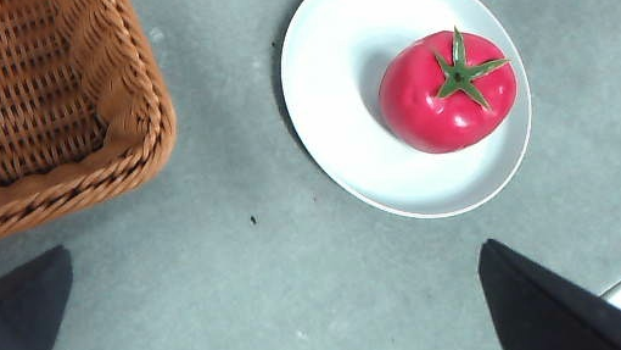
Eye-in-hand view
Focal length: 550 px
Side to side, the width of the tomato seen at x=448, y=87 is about 8 cm.
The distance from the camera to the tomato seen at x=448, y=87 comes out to 33 cm.
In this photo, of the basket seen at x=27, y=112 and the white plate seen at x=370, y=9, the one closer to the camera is the basket.
